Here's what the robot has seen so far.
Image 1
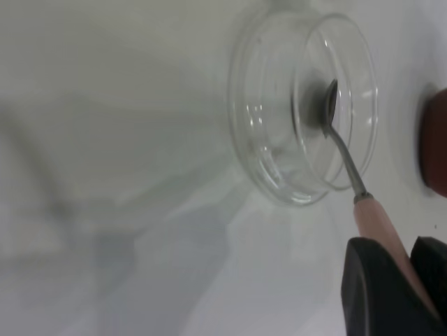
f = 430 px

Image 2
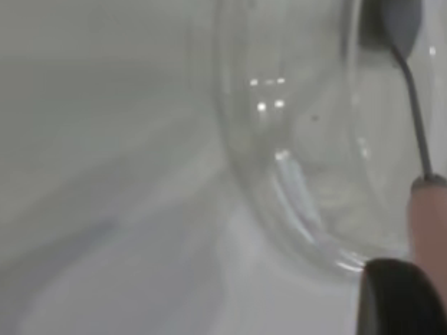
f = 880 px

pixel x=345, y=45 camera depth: 212 mm.
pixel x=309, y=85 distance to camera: 201 mm.
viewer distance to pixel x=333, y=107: 208 mm.
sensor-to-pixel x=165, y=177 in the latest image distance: 166 mm.
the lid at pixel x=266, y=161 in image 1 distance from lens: 194 mm.
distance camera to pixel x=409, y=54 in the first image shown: 321 mm.
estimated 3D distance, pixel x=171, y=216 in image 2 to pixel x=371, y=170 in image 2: 72 mm.
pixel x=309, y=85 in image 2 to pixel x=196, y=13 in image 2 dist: 40 mm.
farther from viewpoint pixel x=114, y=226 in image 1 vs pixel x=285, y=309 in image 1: Pixel x=285, y=309 in image 1.
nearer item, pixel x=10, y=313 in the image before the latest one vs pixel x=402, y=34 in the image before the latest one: Pixel x=10, y=313 in the image before the latest one.
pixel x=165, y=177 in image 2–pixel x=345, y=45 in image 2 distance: 69 mm.
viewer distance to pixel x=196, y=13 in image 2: 172 mm.
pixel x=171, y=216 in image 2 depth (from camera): 167 mm.
